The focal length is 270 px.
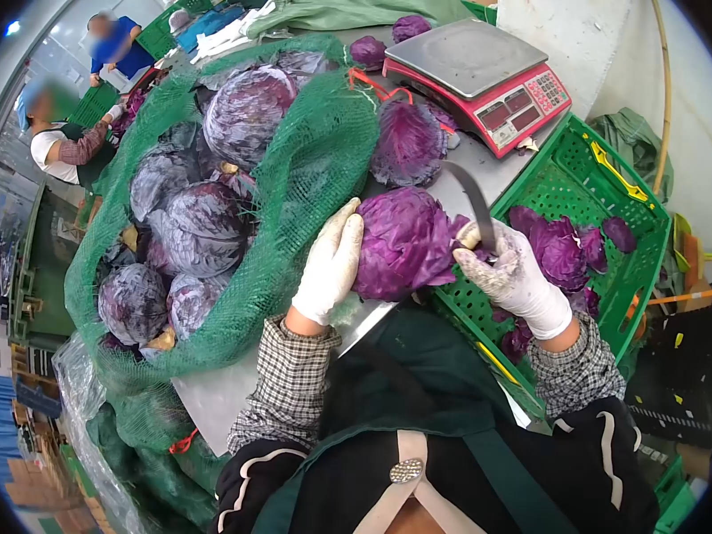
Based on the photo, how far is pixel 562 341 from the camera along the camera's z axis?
0.220m

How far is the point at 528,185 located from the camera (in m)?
0.631

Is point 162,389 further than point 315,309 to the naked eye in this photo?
Yes

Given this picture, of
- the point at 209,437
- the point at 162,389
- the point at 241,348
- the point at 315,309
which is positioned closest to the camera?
the point at 315,309

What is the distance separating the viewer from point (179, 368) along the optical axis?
37.3cm

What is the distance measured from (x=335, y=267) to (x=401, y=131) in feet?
1.014

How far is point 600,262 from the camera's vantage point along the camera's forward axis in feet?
1.714

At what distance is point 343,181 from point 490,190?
0.260 meters

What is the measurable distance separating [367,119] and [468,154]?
22.9cm

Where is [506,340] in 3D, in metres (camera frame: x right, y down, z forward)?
(0.352, 0.171, 0.551)

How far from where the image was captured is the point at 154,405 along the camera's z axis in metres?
0.495

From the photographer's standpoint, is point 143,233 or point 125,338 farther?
point 143,233

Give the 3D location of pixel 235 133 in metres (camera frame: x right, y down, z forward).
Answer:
(-0.140, -0.156, 0.267)

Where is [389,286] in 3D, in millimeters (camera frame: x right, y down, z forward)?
(37, 22, 295)

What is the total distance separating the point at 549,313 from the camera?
0.212 meters

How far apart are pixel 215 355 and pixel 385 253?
266 mm

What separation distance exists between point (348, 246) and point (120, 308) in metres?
0.338

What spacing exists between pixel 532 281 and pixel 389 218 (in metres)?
0.158

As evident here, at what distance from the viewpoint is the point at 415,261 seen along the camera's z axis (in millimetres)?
291

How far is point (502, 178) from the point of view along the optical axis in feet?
1.343

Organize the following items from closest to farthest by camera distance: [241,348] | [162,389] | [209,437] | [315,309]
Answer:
[315,309]
[241,348]
[209,437]
[162,389]

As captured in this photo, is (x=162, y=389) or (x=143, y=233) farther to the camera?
(x=162, y=389)

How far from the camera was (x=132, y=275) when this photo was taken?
0.302 m
